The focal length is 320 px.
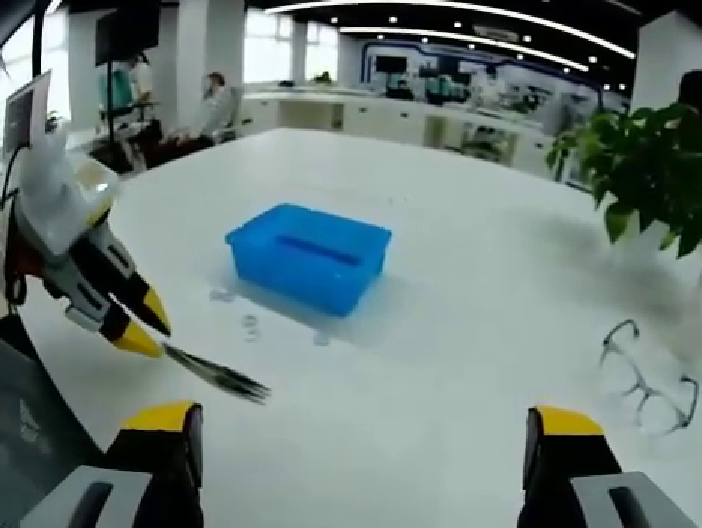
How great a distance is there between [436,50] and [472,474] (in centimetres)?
643.9

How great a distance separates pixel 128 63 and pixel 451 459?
2.158 m

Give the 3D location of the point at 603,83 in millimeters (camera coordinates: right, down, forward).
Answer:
(4443, -3182, 3597)

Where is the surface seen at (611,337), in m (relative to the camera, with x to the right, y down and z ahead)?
(0.329, 0.096, 0.297)

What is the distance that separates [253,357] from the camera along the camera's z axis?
0.273m

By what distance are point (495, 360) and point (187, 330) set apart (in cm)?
31.1

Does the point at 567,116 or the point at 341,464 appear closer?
the point at 341,464

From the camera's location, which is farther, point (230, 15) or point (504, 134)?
point (230, 15)

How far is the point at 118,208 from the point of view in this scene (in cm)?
52.8

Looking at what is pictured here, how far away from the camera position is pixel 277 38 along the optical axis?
15.809 feet

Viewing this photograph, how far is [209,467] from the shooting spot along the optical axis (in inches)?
7.08

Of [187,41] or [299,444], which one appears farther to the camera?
[187,41]

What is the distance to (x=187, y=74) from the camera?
10.850ft

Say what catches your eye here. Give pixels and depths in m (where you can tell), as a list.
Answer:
- metal tweezers [215,375]: 0.251 m
- potted plant [651,178]
- blue container [308,257]

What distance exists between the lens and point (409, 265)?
41.5cm

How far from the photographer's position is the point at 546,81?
4164 millimetres

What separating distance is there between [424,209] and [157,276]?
460mm

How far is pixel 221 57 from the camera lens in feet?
11.027
